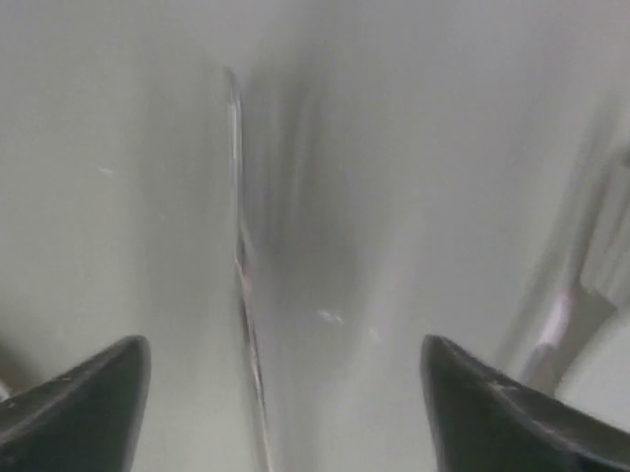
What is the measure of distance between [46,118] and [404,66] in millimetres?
116

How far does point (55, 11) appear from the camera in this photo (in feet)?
0.547

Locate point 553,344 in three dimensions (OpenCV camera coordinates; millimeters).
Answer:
(94, 43, 215)

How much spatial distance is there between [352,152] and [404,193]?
0.077ft

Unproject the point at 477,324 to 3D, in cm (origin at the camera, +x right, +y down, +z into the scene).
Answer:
(6.2, 3.4, 20.8)

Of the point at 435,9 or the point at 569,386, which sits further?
the point at 569,386

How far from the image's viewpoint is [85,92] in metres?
0.172

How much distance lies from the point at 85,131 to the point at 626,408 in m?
0.235

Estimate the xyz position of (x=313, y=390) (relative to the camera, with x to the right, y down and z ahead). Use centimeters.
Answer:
(-0.1, 5.8, 20.4)

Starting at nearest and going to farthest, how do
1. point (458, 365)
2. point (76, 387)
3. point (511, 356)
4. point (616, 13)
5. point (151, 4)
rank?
point (76, 387) < point (458, 365) < point (151, 4) < point (616, 13) < point (511, 356)

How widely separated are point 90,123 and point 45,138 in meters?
0.015

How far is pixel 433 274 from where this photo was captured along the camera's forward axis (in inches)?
7.92

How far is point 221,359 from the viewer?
196 millimetres

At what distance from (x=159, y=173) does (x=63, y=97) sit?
3.7 centimetres

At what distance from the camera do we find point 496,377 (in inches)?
4.39

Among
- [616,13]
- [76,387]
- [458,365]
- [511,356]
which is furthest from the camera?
[511,356]

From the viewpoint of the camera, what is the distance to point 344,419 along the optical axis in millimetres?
208

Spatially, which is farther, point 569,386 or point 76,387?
point 569,386

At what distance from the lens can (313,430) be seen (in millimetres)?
207

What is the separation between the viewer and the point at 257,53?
0.178 m

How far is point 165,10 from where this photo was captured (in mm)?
171

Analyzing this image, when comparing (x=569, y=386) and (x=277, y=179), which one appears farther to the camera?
(x=569, y=386)

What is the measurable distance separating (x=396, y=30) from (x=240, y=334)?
0.380ft
